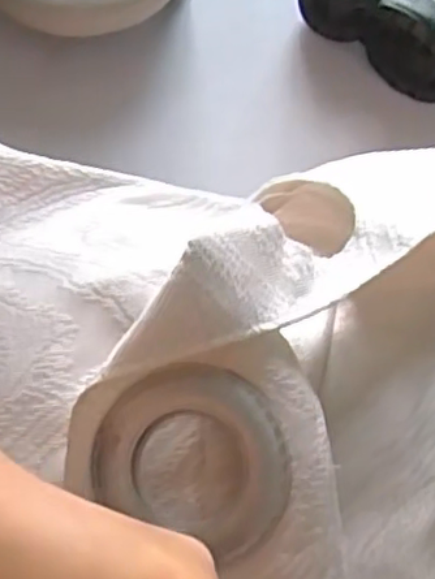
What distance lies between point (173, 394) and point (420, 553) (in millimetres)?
112

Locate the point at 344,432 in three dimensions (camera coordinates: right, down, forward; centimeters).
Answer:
(5.0, 5.7, 31.7)

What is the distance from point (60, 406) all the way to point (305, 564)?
4.44 inches

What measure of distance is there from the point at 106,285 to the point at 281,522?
0.417ft

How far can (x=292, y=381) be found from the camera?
0.297 meters

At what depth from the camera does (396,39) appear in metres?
0.971

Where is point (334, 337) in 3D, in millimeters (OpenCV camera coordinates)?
(49, 20, 334)

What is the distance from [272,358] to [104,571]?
126 millimetres

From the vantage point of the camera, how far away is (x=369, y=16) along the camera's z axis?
0.981 metres

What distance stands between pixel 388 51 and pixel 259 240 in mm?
752

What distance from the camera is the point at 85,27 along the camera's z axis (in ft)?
3.204

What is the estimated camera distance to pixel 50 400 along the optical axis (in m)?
0.320

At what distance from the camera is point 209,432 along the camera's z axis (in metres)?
0.318

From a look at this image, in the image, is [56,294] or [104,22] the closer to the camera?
[56,294]

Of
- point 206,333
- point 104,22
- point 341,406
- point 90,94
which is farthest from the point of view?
point 90,94

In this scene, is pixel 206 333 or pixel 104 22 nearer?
pixel 206 333

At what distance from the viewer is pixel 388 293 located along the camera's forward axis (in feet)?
1.184

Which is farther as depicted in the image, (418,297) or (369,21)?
(369,21)

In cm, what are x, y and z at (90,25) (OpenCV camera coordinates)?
(-15.2, -31.6, 97.3)

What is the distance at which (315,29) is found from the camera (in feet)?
3.370

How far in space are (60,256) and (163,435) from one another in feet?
0.322

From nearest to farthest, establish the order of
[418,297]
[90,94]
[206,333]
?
[206,333], [418,297], [90,94]

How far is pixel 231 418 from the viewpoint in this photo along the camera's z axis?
11.58 inches
